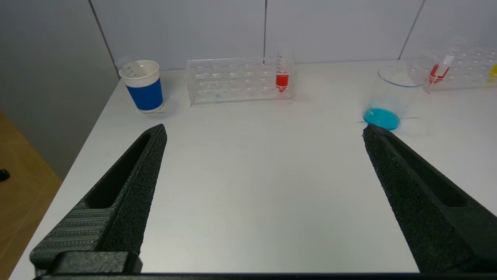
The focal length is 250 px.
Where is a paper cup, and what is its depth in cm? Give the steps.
Location: (142, 80)
Opposite edges: (134, 61), (159, 108)
Size in pixels = sqrt((159 - 134)^2 + (108 - 61)^2) = 53 px
True size: about 11.1 cm
Distance from the camera = focal length * true size / size in pixels = 250 * 11.1 / 53 = 52.4 cm
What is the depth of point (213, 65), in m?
0.662
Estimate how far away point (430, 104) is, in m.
0.554
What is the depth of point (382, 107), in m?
0.473
